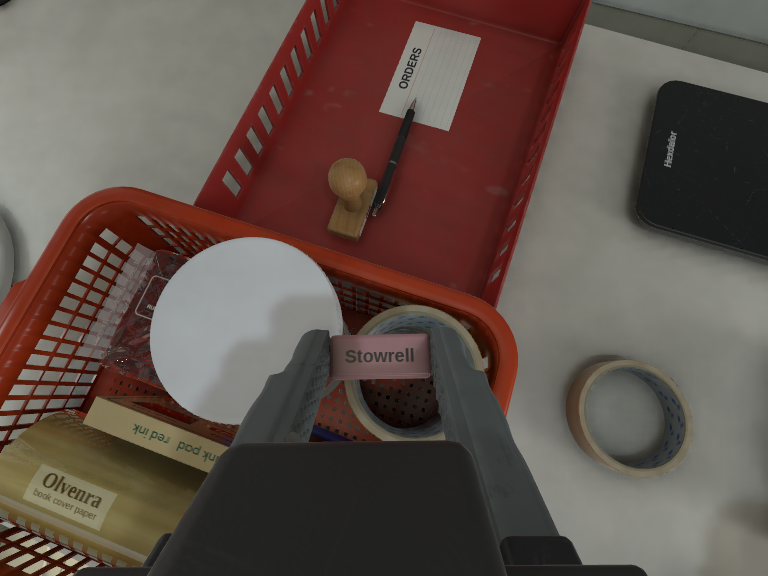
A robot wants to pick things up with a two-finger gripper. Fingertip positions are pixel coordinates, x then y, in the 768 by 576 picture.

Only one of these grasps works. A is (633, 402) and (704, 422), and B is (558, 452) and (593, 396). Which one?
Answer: A

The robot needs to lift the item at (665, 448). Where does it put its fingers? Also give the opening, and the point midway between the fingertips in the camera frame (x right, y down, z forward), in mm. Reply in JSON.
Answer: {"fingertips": [[623, 446], [626, 488]], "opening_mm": 31, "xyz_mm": [195, 145, 315]}

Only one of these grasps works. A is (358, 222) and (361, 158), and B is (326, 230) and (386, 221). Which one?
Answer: A

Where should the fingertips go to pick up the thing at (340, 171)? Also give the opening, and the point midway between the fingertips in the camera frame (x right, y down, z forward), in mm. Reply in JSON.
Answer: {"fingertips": [[320, 195], [379, 184]], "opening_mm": 51, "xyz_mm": [-29, -84, 333]}

